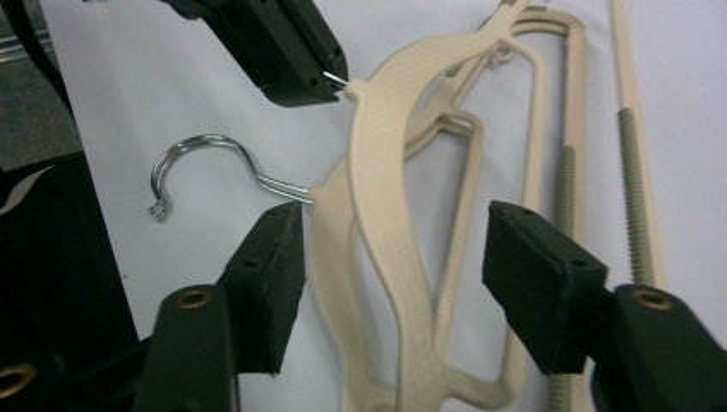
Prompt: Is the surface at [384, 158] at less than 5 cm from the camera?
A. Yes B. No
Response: B. No

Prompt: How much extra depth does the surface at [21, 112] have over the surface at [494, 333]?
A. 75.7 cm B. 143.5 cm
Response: A. 75.7 cm

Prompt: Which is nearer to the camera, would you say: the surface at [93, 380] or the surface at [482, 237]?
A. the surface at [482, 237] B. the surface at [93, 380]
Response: B. the surface at [93, 380]

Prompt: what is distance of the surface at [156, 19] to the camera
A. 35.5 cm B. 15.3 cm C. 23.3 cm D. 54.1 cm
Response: C. 23.3 cm

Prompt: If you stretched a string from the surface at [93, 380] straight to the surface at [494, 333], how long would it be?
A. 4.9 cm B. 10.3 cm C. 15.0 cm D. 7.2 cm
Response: C. 15.0 cm

